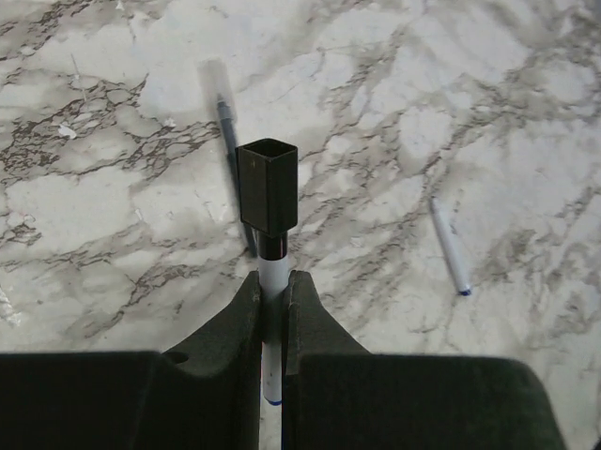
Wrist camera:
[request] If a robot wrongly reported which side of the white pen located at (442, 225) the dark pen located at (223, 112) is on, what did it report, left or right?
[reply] Right.
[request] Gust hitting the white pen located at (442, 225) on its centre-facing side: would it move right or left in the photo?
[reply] Right.
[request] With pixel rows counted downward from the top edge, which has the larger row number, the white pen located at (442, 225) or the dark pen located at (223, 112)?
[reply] The white pen.
